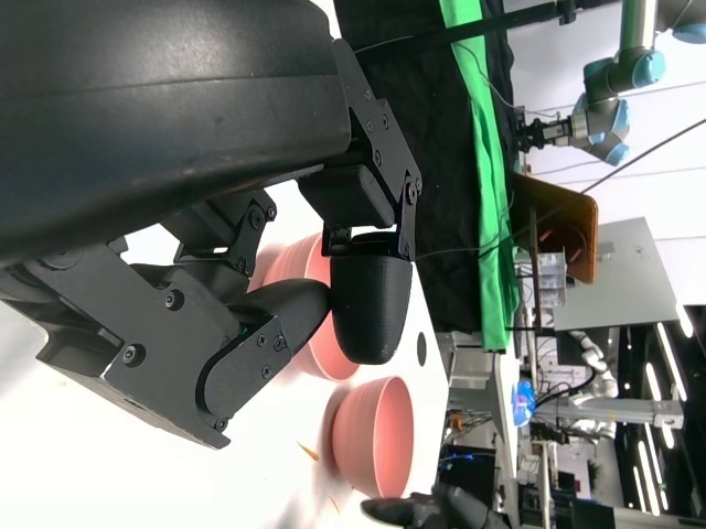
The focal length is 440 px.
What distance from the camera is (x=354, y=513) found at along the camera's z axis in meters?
0.455

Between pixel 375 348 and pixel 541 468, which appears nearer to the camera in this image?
pixel 375 348

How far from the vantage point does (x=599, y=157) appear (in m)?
1.431

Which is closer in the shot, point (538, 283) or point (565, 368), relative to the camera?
point (538, 283)

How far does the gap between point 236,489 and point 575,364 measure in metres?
3.093

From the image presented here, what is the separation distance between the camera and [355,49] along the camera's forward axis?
2.707 ft

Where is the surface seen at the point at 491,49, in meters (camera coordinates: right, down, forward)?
(0.339, -0.553, 1.112)

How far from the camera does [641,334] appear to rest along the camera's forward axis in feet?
15.702

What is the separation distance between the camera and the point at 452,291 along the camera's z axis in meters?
1.094

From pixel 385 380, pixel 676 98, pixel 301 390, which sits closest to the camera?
pixel 301 390

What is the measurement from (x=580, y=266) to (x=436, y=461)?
27.03 inches

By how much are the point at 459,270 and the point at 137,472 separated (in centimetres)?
91.0

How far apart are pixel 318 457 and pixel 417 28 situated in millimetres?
740

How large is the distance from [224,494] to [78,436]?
4.59 inches

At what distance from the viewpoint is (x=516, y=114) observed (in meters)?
1.377

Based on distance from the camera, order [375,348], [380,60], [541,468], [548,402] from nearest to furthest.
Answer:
[375,348] → [380,60] → [548,402] → [541,468]

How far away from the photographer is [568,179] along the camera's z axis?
6.624 feet

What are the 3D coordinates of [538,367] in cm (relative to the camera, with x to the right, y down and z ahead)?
(145.9, 83.9, 353.8)

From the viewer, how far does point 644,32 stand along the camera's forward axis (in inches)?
41.57

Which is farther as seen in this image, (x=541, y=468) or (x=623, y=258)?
(x=541, y=468)

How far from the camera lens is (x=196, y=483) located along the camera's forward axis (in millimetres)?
263

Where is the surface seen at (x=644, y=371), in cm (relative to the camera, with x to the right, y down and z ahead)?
(302.4, 114.1, 458.7)

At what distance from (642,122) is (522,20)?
5.148 feet
